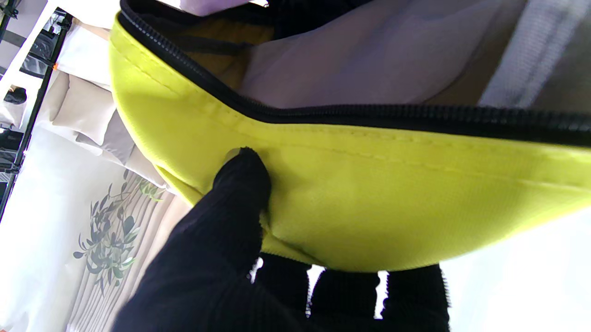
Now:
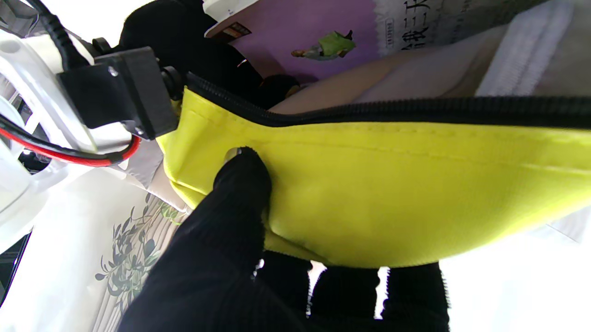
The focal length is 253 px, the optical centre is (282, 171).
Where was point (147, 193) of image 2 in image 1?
[125, 170]
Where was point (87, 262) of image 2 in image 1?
[65, 242]
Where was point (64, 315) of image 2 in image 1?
[43, 293]
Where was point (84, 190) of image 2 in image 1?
[59, 166]
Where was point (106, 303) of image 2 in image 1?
[86, 281]
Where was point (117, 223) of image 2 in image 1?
[94, 200]
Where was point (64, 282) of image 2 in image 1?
[41, 261]
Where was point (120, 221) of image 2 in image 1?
[98, 198]
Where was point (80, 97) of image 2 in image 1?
out of view
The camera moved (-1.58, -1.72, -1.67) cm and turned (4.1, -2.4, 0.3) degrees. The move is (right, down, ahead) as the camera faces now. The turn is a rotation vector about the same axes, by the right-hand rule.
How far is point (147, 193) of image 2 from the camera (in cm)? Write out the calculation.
In image 1: (125, 170)
Lens distortion: small
Without the rotation = (125, 170) rotated by (-4.1, 2.4, -0.3) degrees = (139, 189)
Parallax in x = 139 − 147 = -8 px, too small to triangulate
Depth by eye ≈ 78.4 cm
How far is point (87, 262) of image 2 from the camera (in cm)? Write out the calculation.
In image 1: (65, 242)
Lens distortion: small
Without the rotation = (65, 242) rotated by (-4.1, 2.4, -0.3) degrees = (79, 260)
Parallax in x = 79 − 87 = -8 px, too small to triangulate
Depth by eye ≈ 76.0 cm
